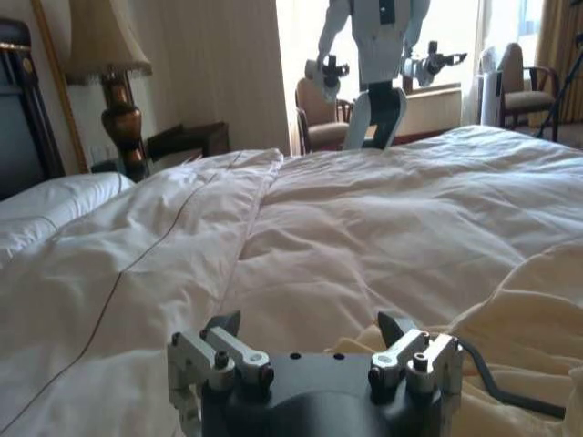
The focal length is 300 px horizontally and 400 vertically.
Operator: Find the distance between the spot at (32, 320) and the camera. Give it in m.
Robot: 0.471
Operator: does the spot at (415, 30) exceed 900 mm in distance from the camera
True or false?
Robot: true
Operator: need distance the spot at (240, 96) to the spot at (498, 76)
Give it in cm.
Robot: 264.8
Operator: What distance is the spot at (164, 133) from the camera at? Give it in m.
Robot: 2.699
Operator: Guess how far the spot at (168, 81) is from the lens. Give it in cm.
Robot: 294.6
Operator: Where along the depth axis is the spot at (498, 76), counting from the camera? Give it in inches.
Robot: 118.1
